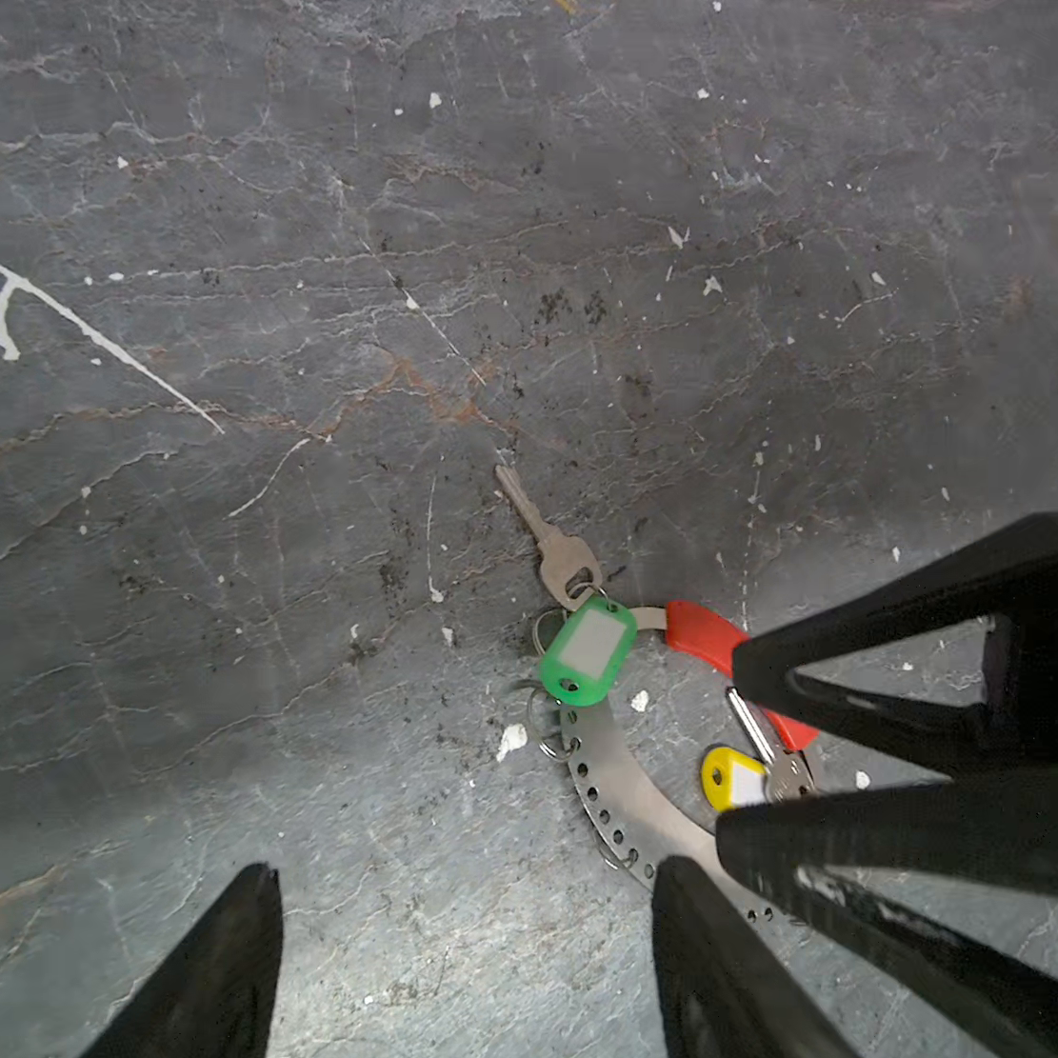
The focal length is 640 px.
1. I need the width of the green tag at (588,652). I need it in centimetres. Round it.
Something like 2 centimetres.
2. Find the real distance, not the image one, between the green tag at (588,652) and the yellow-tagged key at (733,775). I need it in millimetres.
About 82 millimetres apart.
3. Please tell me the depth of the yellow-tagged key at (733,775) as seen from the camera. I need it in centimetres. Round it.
Maybe 24 centimetres.
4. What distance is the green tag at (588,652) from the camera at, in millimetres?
207 millimetres.
